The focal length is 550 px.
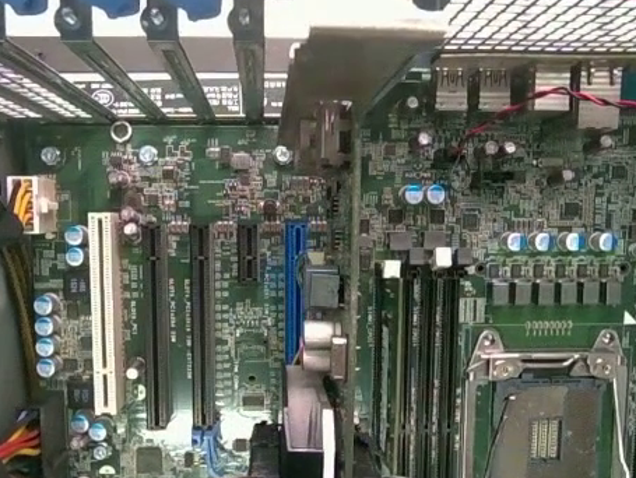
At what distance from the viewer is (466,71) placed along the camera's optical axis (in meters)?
0.230

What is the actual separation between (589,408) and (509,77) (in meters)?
0.153

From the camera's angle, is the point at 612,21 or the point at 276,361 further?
the point at 276,361

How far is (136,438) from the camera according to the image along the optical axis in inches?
9.35

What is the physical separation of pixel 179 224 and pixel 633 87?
20.3 centimetres

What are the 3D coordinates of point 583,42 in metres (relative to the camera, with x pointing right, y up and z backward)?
(0.093, 0.068, -0.202)

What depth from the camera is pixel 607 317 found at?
0.257 meters

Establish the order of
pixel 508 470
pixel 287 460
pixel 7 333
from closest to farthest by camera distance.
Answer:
1. pixel 287 460
2. pixel 7 333
3. pixel 508 470

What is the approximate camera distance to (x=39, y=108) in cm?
20.0

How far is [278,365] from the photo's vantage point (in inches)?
9.58

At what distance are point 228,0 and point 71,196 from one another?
0.454 ft

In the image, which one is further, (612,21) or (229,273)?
(229,273)

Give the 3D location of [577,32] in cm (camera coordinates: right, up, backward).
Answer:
(8.6, 6.8, -19.1)

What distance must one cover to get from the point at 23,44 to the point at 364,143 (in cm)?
14.5

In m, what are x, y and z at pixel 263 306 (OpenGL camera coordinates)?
(-0.024, -0.030, -0.242)

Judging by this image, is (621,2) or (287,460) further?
(621,2)

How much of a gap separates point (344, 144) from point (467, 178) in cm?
13.5

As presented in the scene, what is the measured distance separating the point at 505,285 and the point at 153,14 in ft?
0.599

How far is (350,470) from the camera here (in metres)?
0.113

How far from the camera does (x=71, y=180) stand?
23.2 cm

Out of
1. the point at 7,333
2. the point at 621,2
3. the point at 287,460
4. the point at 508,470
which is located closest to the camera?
the point at 287,460

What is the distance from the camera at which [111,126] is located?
234 millimetres

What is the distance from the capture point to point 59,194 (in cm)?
23.2
